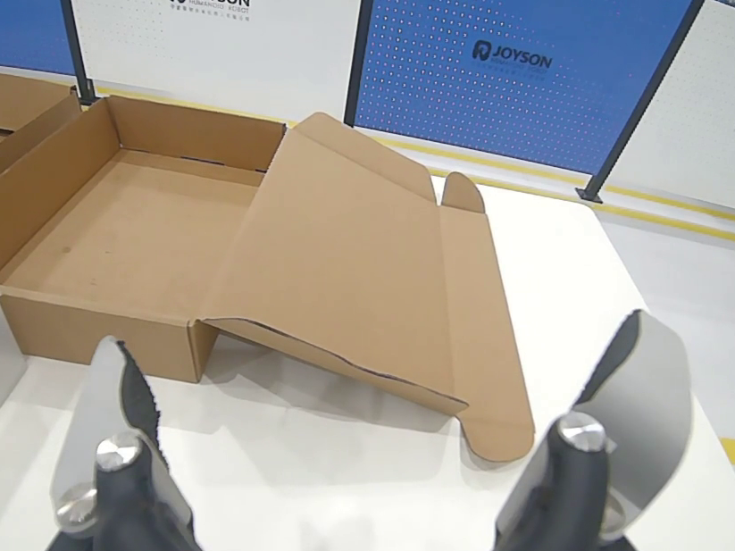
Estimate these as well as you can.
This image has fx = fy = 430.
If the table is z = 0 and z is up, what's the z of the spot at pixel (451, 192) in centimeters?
around 1.7cm
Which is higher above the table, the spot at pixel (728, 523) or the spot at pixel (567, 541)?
the spot at pixel (567, 541)
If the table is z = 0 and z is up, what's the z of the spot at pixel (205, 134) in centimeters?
around 3.9cm
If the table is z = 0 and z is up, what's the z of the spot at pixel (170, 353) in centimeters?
around 3.3cm
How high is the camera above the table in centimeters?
around 28.3cm
